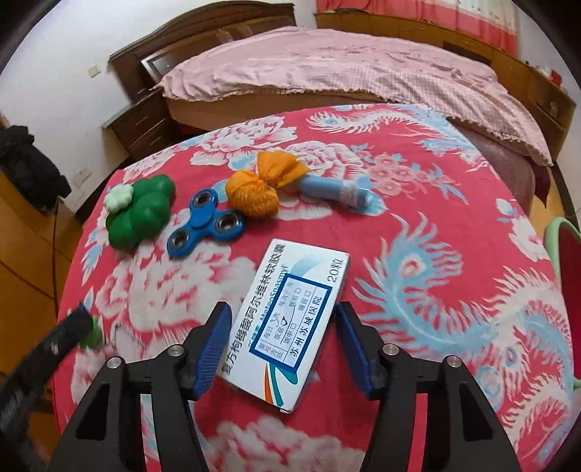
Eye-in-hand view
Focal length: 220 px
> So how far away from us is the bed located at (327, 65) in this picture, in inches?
About 22.2 in
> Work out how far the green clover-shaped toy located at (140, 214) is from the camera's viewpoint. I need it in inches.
About 7.0 in
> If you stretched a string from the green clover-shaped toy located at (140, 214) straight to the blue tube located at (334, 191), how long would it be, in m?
About 0.175 m
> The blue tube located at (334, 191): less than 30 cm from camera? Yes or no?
Yes
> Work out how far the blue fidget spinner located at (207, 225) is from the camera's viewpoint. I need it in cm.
About 17.5 cm
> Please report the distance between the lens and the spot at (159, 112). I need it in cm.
About 112.0 cm
